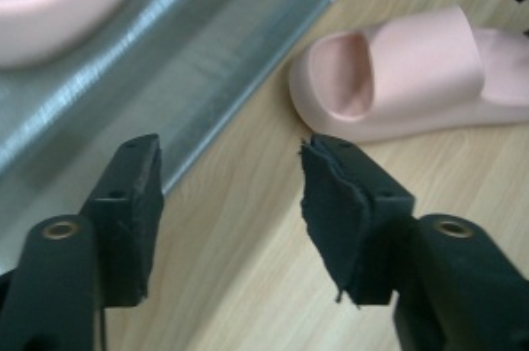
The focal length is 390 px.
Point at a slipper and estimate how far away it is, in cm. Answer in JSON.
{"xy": [419, 73], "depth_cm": 29.1}
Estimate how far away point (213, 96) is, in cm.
34.5
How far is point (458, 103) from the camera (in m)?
0.310
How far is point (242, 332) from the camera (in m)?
0.280
